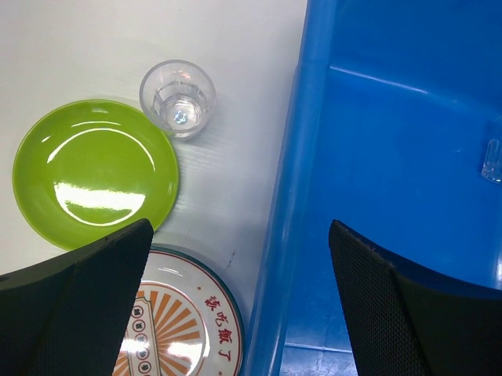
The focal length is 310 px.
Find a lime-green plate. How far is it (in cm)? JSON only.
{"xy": [94, 171], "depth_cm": 30.8}
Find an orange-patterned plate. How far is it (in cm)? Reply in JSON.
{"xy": [176, 321], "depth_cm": 31.5}
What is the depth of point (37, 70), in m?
0.306
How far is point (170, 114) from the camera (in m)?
0.322
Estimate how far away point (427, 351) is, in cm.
6.7
